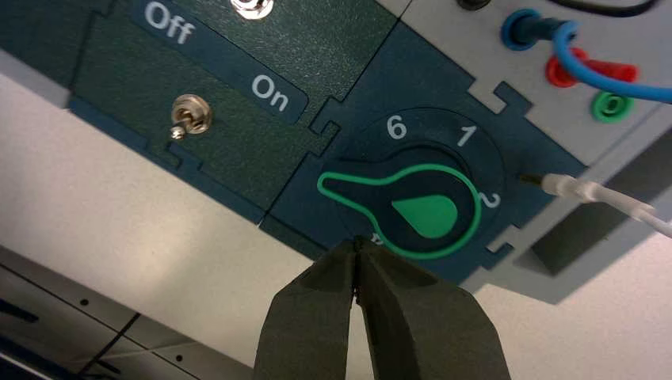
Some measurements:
Estimate depth: the knob located at x=413, y=210. Give it in millimetres. Digits only. Answer: 129
How wide does the toggle switch located at x=191, y=115 measure? Give it in millimetres. Digits only. Answer: 16
How far off is the knob located at x=413, y=210 from the toggle switch located at x=191, y=115? Give it in millimetres. Digits only. Answer: 97
